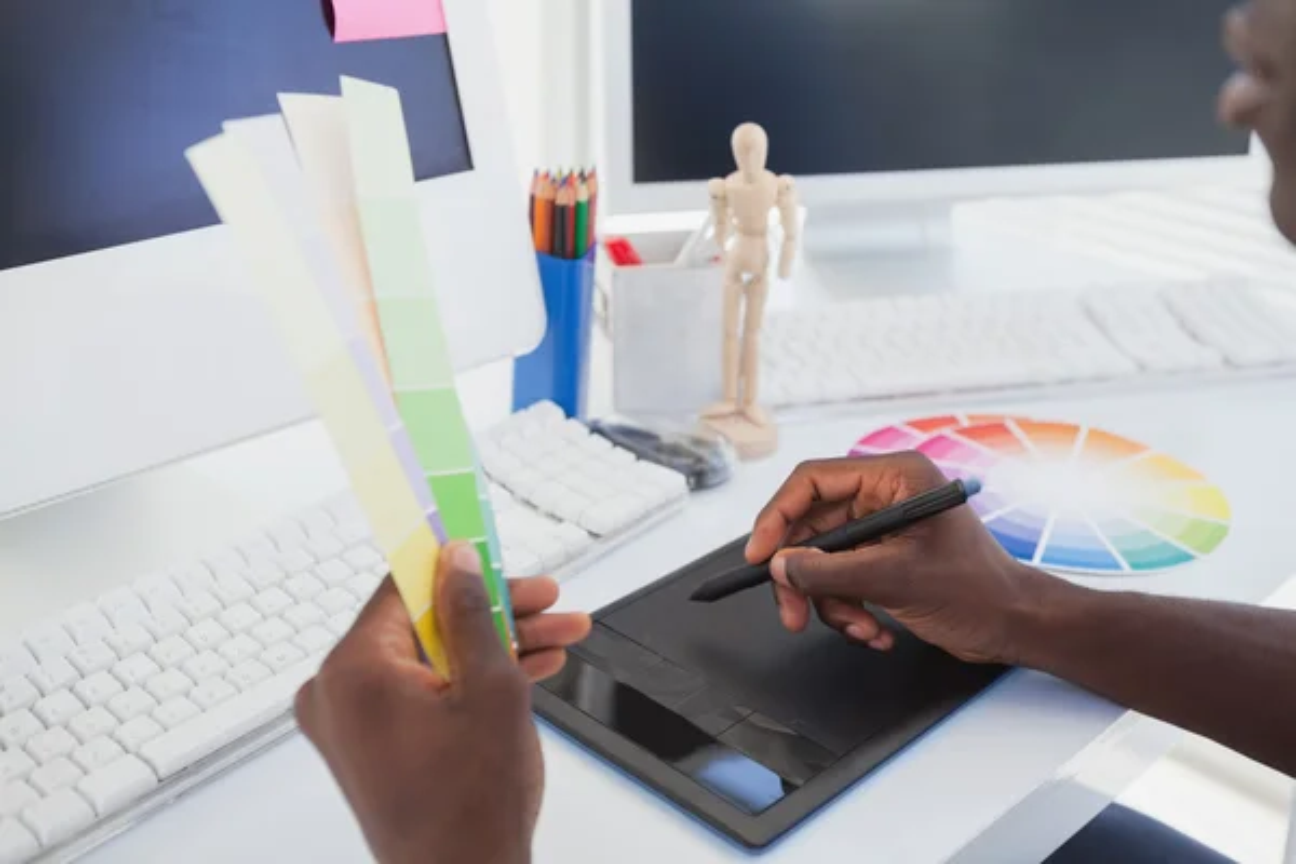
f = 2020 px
The paint swatch sample located at (x=420, y=329) or the wooden mannequin, farther from camera?
1) the paint swatch sample
2) the wooden mannequin

2)

Looking at this picture, how long is the stylus pen?
1) 11 cm
2) 15 cm

2)

How wide should I open the fingers to get around the stylus pen? Report lengths in cm. Roughly is fine.

1 cm

Which is farther away in this picture, the stylus pen or the pencil holder cup located at (x=560, y=338)?
1) the stylus pen
2) the pencil holder cup

2)

If you measured the pencil holder cup located at (x=560, y=338) with a tape, what would you get along its longest side?
1) 10 cm
2) 3 cm
3) 5 cm

1)

How far is the graphics tablet located at (x=744, y=703) from me, looking through this camera?
1) 95 cm
2) 186 cm
3) 364 cm

1)

